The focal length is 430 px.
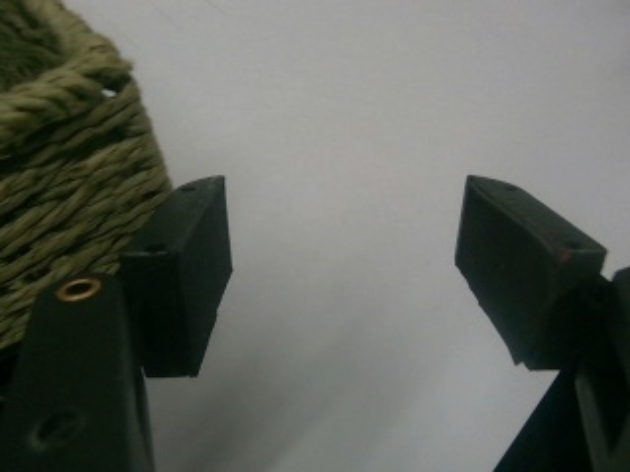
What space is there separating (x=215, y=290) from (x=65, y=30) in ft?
0.19

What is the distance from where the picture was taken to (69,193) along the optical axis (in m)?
0.09

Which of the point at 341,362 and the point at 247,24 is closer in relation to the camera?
the point at 341,362

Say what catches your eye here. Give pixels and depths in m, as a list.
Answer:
- woven basket [14, 207]: 0.079 m

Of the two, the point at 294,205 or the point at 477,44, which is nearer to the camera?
the point at 294,205

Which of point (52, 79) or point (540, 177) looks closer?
point (52, 79)

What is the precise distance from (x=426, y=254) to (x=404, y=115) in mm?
89

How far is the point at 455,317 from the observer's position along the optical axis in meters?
0.18

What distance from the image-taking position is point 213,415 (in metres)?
0.15

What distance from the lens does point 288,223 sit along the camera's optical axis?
19.6 centimetres

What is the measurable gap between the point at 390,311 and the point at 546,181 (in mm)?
121

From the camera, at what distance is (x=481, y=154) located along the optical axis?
23.2cm

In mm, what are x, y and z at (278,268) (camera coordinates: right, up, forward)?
(-16, -14, 183)

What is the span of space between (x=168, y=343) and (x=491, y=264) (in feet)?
0.23

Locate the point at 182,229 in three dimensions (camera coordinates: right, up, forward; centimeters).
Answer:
(-2.6, 0.1, 8.3)

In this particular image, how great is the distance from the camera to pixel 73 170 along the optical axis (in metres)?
0.08

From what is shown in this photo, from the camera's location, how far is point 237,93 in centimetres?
23.4

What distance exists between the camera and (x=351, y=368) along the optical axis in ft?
0.54
